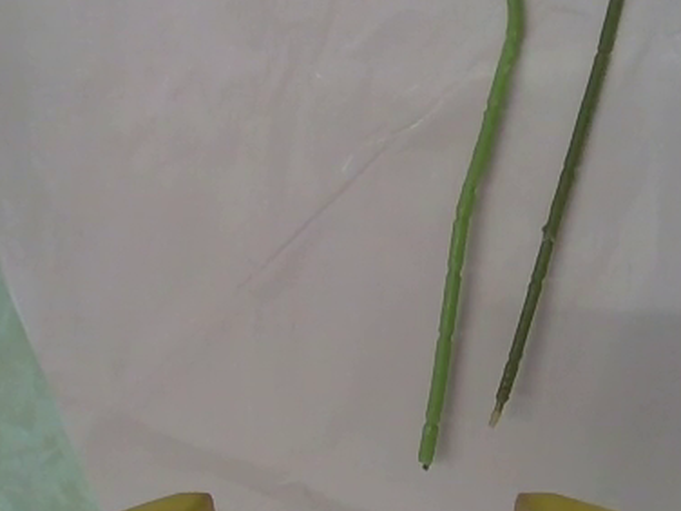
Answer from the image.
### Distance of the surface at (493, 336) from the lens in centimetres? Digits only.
23.6

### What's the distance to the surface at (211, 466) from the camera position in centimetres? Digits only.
30.0

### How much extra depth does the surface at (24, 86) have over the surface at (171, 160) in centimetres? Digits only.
4.9

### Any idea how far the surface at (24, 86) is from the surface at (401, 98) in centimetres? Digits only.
20.8

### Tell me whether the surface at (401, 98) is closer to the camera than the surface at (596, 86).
no

